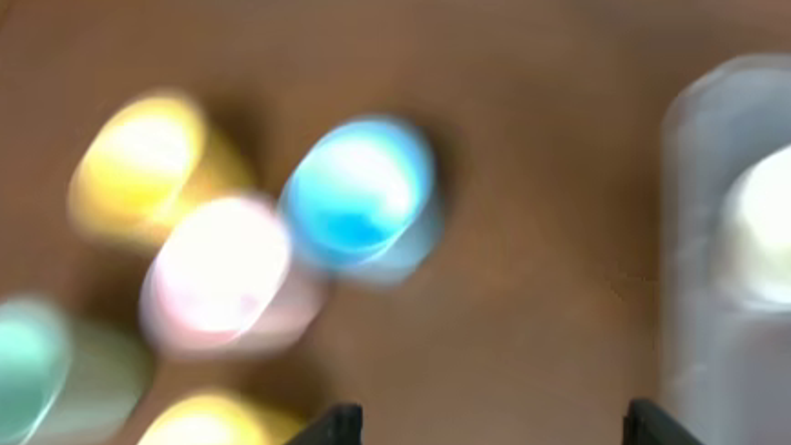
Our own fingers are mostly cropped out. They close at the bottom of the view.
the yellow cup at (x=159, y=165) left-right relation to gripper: left
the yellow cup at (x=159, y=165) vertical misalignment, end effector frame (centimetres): 6.5 down
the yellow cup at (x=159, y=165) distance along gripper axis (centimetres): 29.4
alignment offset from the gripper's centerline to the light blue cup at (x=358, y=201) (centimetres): 7.5 left; 8.0 down
